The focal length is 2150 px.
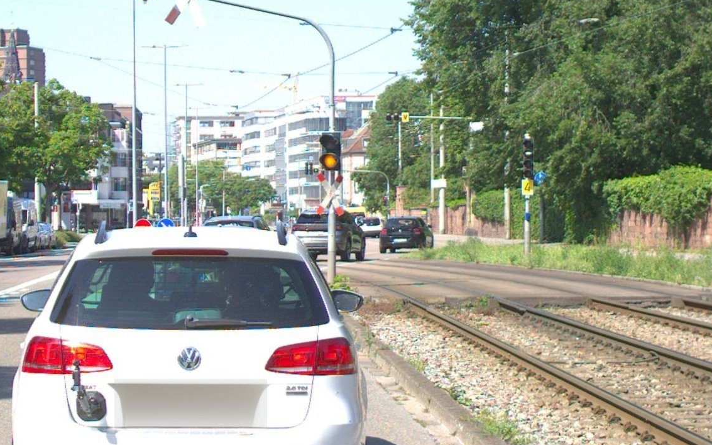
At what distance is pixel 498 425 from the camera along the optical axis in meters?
14.8

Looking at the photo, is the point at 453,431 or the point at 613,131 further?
the point at 613,131

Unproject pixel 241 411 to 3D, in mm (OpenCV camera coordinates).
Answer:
(-512, 838, 9615)

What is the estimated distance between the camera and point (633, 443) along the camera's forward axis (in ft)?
47.8

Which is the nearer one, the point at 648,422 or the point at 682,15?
the point at 648,422

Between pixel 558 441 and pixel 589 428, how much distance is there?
1070 millimetres

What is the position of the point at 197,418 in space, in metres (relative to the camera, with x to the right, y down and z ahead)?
(-0.71, 0.87, 9.62)

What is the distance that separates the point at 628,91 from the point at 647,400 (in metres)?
62.4

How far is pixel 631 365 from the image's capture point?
22.2m

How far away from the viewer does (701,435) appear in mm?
15244

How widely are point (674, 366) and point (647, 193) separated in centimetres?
5371

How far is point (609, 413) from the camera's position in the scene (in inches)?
659

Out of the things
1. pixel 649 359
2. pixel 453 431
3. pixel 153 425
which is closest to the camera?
pixel 153 425

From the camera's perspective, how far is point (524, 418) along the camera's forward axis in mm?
16001

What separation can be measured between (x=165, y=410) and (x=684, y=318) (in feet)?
69.1

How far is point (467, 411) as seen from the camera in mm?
15623

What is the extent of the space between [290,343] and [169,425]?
677 mm

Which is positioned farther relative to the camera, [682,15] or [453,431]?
[682,15]

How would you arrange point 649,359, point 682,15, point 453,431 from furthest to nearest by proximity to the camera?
point 682,15, point 649,359, point 453,431

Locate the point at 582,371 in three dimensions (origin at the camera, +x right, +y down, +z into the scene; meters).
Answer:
(2.24, 1.47, 21.48)

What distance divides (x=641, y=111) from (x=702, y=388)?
60780 millimetres

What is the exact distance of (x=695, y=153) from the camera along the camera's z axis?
8037 cm

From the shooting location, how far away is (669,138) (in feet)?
261
